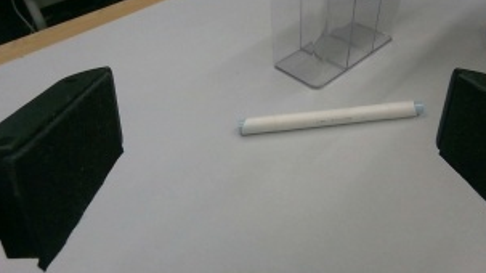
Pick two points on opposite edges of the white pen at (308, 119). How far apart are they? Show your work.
Physical span ≈ 14.5 cm
Opposite edges: (239, 127), (422, 108)
Span in the image = √((422 − 239)² + (127 − 108)²) = 184 px
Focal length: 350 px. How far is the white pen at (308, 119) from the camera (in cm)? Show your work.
Depth = focal length × physical span / span in the image = 350 × 14.5 / 184 = 27.6 cm
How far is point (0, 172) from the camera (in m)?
0.056
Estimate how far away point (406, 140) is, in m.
0.259
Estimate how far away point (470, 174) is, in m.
0.083
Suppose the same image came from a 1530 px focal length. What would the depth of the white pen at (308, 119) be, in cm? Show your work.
Depth = focal length × physical span / span in the image = 1530 × 14.5 / 184 = 120.6 cm
